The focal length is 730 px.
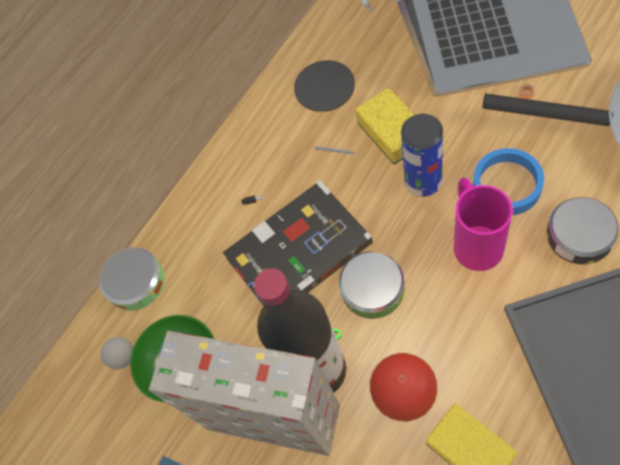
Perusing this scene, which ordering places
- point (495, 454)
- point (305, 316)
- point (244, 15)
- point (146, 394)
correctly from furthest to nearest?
point (244, 15) > point (146, 394) > point (495, 454) > point (305, 316)

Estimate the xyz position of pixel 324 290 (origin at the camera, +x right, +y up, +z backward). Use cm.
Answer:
(1.9, -7.8, -98.1)

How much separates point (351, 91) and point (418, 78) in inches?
4.06

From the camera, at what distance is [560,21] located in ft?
3.598

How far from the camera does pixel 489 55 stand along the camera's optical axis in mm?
1089

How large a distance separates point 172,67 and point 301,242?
1.528 meters

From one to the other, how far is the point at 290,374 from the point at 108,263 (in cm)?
40.6

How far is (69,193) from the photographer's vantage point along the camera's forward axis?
7.227ft

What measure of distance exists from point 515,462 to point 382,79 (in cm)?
58.3

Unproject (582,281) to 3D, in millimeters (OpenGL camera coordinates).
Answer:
(343, -62, -916)

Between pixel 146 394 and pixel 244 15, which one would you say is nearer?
pixel 146 394

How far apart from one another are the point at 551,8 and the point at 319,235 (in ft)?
1.673

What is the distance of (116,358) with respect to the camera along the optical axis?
94.4 centimetres

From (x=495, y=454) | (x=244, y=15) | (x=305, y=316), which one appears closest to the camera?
(x=305, y=316)

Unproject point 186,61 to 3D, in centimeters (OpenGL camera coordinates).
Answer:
(-40.0, 55.3, -235.6)

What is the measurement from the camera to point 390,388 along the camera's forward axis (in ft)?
2.749

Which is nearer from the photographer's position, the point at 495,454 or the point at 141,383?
the point at 495,454

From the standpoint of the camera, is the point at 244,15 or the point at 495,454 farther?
the point at 244,15

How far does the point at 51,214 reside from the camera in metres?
2.179

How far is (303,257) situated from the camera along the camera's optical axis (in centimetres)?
98.5

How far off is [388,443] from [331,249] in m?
0.262

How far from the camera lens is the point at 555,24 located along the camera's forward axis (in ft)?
3.595

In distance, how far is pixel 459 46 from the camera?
110.5 cm
